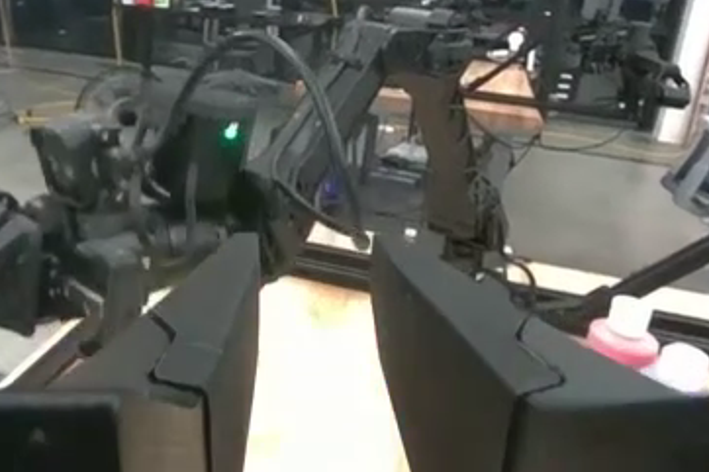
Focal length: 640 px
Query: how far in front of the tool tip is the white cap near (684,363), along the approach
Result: 0.261 m or so.
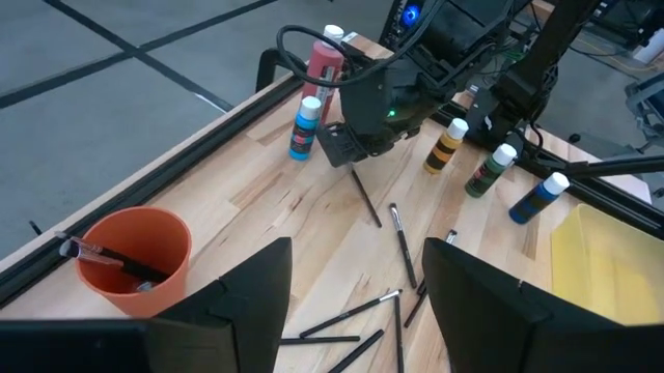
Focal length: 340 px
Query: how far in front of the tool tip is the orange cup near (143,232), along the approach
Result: 0.172 m or so.
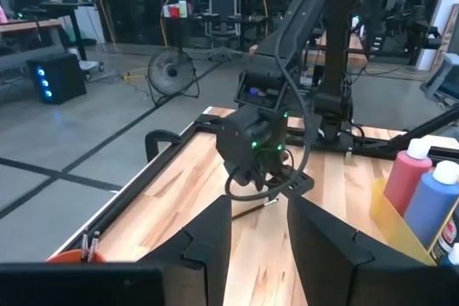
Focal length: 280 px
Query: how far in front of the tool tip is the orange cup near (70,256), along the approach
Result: 0.150 m or so.
